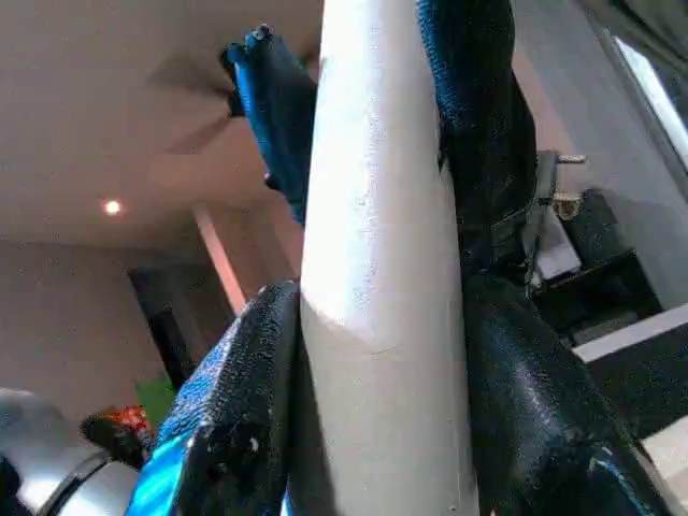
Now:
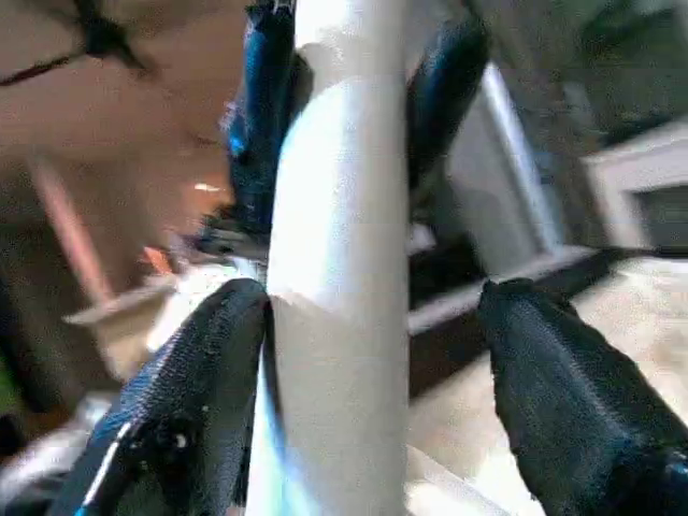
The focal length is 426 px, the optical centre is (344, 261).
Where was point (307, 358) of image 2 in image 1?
moved
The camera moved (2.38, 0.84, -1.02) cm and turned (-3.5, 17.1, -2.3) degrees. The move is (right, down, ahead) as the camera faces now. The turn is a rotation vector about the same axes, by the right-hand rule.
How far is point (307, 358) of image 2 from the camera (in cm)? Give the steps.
In image 1: it moved, so can't triangulate
Estimated depth: about 8.8 cm
